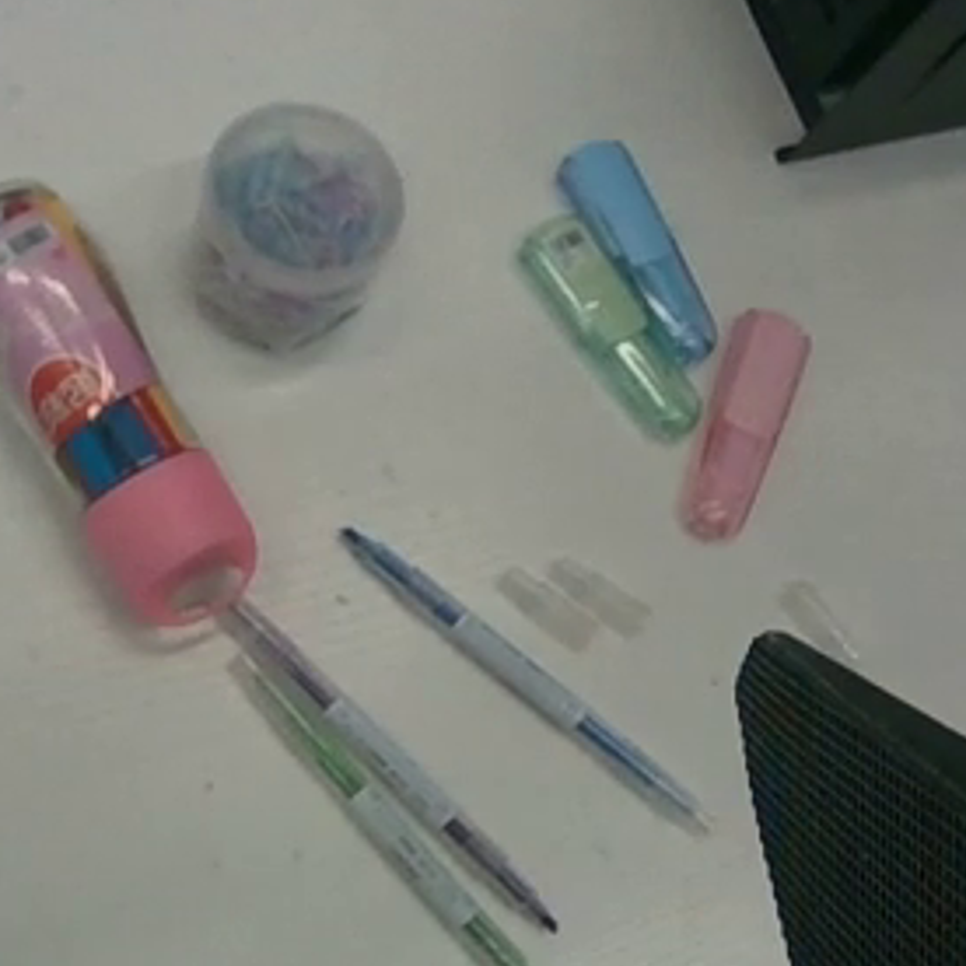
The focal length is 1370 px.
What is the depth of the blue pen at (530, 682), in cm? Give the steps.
True size ≈ 14.6 cm
Edge pixels: (340, 530), (709, 825)
Size in pixels = √((709 - 340)² + (825 - 530)²) = 472 px
Depth = focal length · true size / size in pixels = 1370 · 14.6 / 472 = 42.4 cm
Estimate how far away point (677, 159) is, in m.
0.498
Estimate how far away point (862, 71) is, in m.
0.483
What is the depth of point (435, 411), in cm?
44.5
